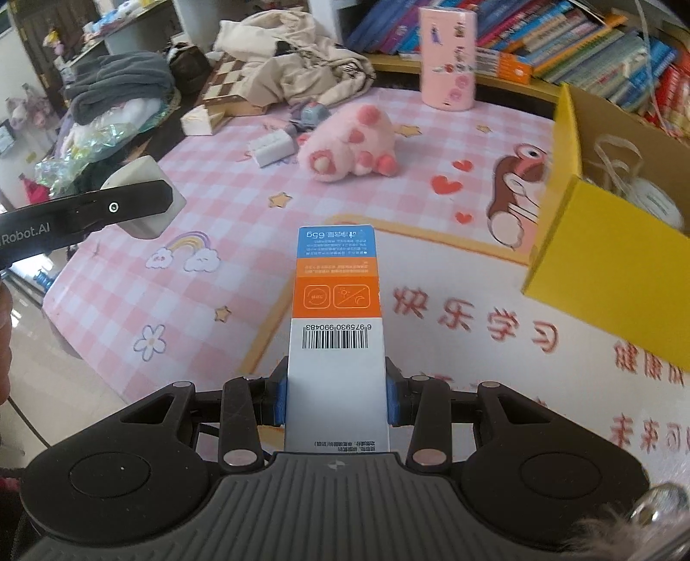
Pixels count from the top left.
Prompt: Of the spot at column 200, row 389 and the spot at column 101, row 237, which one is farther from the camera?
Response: spot at column 101, row 237

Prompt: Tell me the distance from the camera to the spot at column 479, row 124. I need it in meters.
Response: 0.38

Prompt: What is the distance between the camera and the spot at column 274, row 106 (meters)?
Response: 0.50

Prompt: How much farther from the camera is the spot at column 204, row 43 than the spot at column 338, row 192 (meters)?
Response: 0.29

